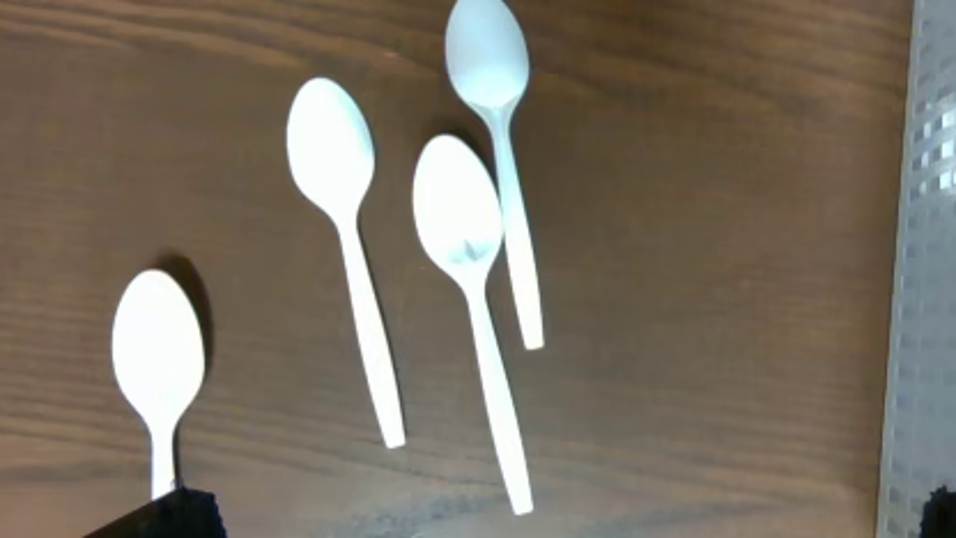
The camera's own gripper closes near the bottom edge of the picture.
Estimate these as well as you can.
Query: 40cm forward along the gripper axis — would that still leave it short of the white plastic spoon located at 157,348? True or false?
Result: false
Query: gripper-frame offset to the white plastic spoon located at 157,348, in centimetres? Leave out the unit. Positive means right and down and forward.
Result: [-17.6, 10.1, 20.3]
